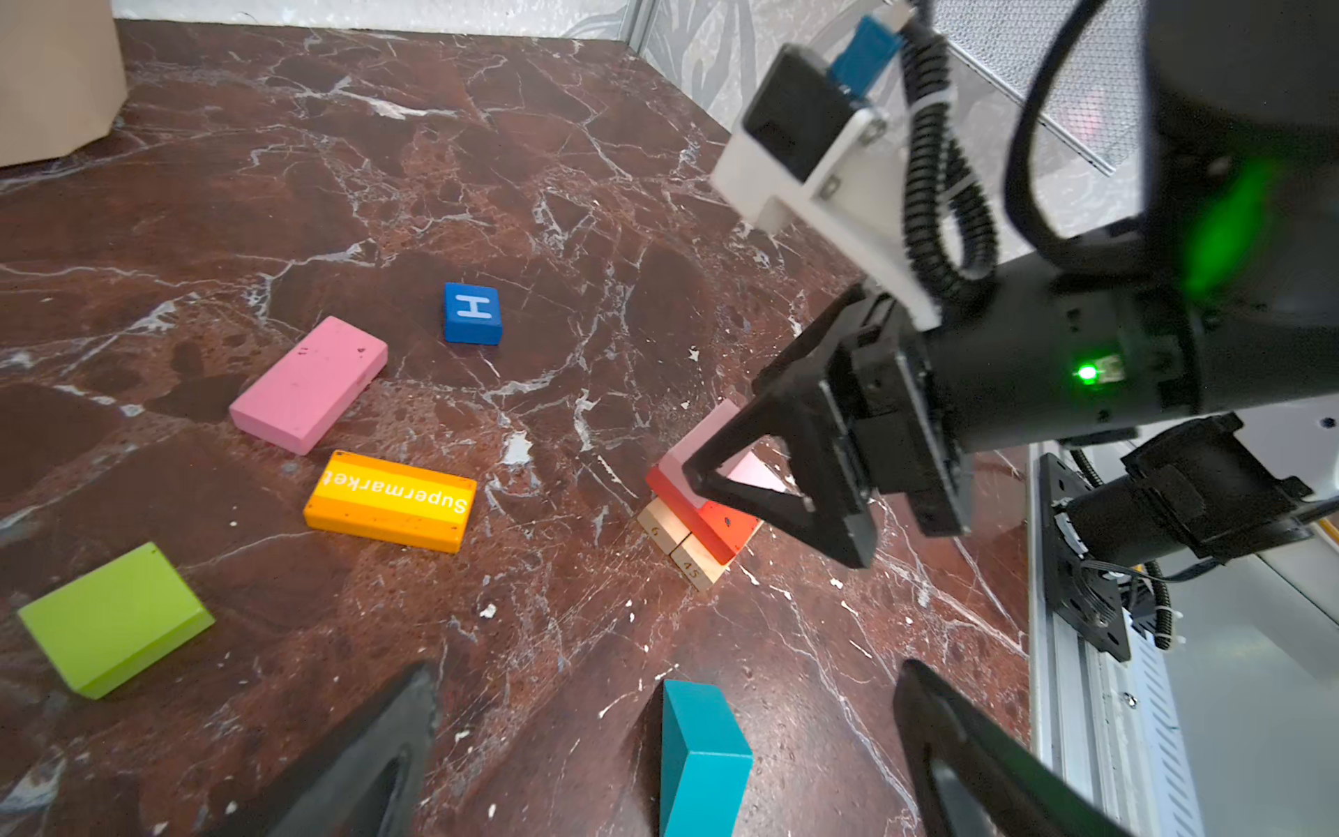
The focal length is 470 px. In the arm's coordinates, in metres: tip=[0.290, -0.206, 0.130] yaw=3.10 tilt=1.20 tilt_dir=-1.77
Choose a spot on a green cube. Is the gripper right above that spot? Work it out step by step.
Green cube: pixel (123, 626)
Where the gripper would land: (541, 764)
Gap right in the picture ≈ -0.136 m
Gap up in the picture ≈ 0.027 m
Picture right, in the arm's axes = (cos(yaw), sin(yaw)) = (cos(3.10), sin(3.10)) = (-0.999, 0.042)
Picture up, in the arm's axes = (-sin(yaw), cos(yaw)) = (-0.042, -0.999)
Move = gap right × picture right + gap up × picture up = -0.136 × (-0.999, 0.042) + 0.027 × (-0.042, -0.999) = (0.135, -0.033) m
Goal = tip + move = (0.290, -0.206) + (0.135, -0.033) = (0.425, -0.239) m
Distance to move = √(0.135² + (-0.033)²) = 0.139 m
Lined up (within 0.02 m)? 0.139 ≥ 0.02, so no
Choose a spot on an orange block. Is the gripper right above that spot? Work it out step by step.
Orange block: pixel (388, 501)
Where the gripper would land: (541, 764)
Gap right in the picture ≈ -0.080 m
Gap up in the picture ≈ 0.082 m
Picture right, in the arm's axes = (cos(yaw), sin(yaw)) = (cos(3.10), sin(3.10)) = (-0.999, 0.042)
Picture up, in the arm's axes = (-sin(yaw), cos(yaw)) = (-0.042, -0.999)
Move = gap right × picture right + gap up × picture up = -0.080 × (-0.999, 0.042) + 0.082 × (-0.042, -0.999) = (0.076, -0.085) m
Goal = tip + move = (0.290, -0.206) + (0.076, -0.085) = (0.366, -0.291) m
Distance to move = √(0.076² + (-0.085)²) = 0.114 m
Lined up (within 0.02 m)? 0.114 ≥ 0.02, so no
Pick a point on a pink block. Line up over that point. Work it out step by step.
Pink block: pixel (309, 388)
Where the gripper would land: (541, 764)
Gap right in the picture ≈ -0.126 m
Gap up in the picture ≈ 0.123 m
Picture right, in the arm's axes = (cos(yaw), sin(yaw)) = (cos(3.10), sin(3.10)) = (-0.999, 0.042)
Picture up, in the arm's axes = (-sin(yaw), cos(yaw)) = (-0.042, -0.999)
Move = gap right × picture right + gap up × picture up = -0.126 × (-0.999, 0.042) + 0.123 × (-0.042, -0.999) = (0.121, -0.128) m
Goal = tip + move = (0.290, -0.206) + (0.121, -0.128) = (0.411, -0.334) m
Distance to move = √(0.121² + (-0.128)²) = 0.176 m
Lined up before the move (within 0.02 m)? 0.176 ≥ 0.02, so no
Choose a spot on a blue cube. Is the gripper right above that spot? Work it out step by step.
Blue cube: pixel (471, 303)
Where the gripper would land: (541, 764)
Gap right in the picture ≈ -0.077 m
Gap up in the picture ≈ 0.201 m
Picture right, in the arm's axes = (cos(yaw), sin(yaw)) = (cos(3.10), sin(3.10)) = (-0.999, 0.042)
Picture up, in the arm's axes = (-sin(yaw), cos(yaw)) = (-0.042, -0.999)
Move = gap right × picture right + gap up × picture up = -0.077 × (-0.999, 0.042) + 0.201 × (-0.042, -0.999) = (0.068, -0.204) m
Goal = tip + move = (0.290, -0.206) + (0.068, -0.204) = (0.358, -0.410) m
Distance to move = √(0.068² + (-0.204)²) = 0.215 m
Lined up (within 0.02 m)? 0.215 ≥ 0.02, so no
